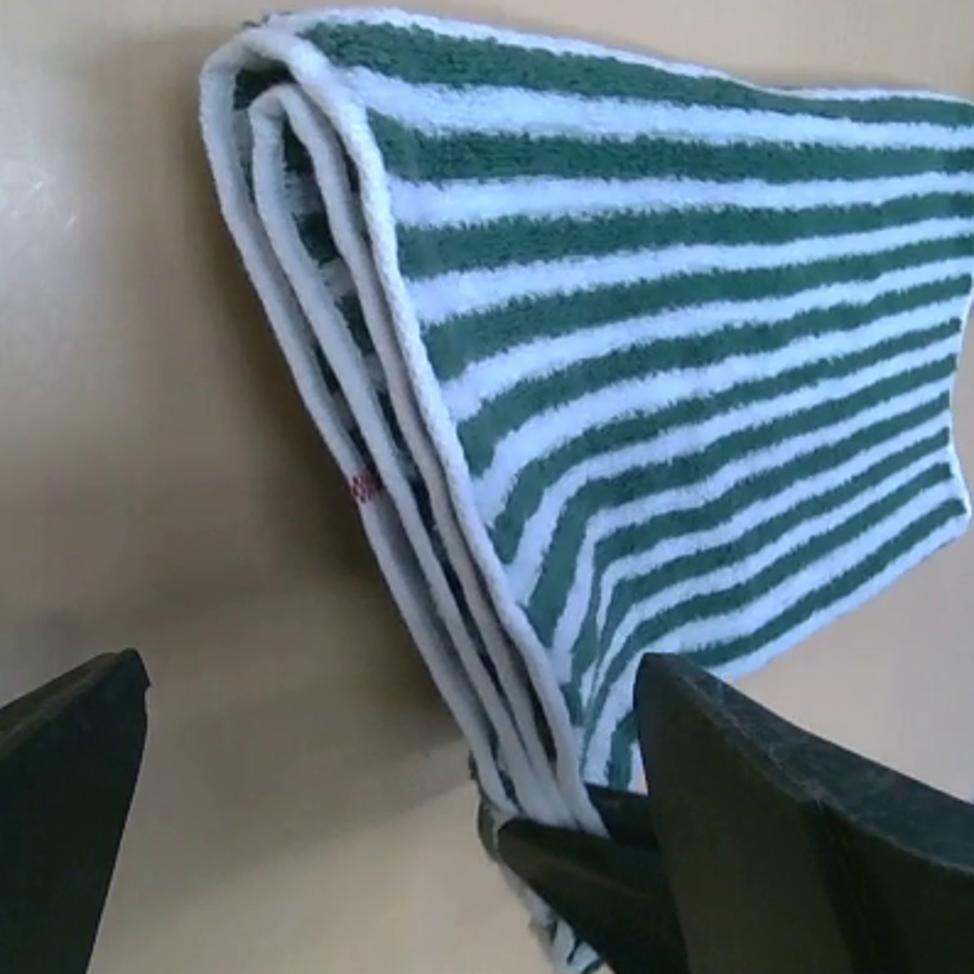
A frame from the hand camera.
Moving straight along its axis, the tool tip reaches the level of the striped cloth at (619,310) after 4.0 in.
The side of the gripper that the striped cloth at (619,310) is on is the right.
